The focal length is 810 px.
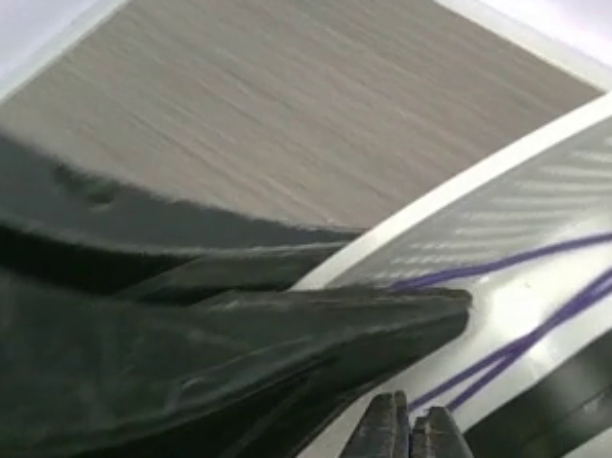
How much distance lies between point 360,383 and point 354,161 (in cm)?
48.7

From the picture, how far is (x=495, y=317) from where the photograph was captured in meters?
0.16

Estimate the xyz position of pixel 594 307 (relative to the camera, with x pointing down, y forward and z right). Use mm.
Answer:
(16, 158, 59)

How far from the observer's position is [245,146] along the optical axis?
0.64m

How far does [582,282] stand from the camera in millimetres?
158

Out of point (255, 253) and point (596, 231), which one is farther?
point (596, 231)

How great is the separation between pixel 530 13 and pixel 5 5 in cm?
43.6

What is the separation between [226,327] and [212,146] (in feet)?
1.76

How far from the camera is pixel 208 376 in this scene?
0.357 ft

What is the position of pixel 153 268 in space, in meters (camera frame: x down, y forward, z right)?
(0.006, 0.116, -0.021)

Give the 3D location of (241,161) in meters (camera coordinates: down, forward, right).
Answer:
(-0.050, 0.634, -0.047)

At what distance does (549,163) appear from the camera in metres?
0.13

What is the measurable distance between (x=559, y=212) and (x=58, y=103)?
0.59 m

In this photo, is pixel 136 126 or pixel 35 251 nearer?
pixel 35 251

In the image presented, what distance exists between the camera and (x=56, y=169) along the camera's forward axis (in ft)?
0.37

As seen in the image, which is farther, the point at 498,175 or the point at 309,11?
the point at 309,11

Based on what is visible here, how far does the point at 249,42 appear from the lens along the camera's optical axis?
0.70 meters

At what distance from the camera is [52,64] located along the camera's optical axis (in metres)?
0.71

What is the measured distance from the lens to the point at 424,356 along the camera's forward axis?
5.91 inches

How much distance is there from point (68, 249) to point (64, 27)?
68.5 cm

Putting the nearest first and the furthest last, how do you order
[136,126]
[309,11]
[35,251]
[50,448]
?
[50,448] → [35,251] → [136,126] → [309,11]

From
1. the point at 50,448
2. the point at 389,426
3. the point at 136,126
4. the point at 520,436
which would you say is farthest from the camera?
the point at 136,126

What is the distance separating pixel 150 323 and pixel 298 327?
2.7 centimetres
